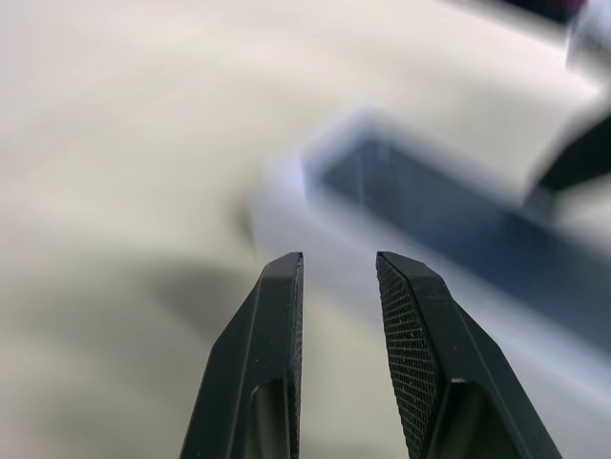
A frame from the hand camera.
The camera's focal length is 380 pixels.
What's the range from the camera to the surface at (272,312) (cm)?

6.9 centimeters

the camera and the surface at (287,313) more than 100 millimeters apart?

no

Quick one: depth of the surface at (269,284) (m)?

0.076 meters

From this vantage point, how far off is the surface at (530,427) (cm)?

5.4 centimeters

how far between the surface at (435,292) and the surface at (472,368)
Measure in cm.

1.6 centimeters

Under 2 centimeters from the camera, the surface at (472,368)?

no

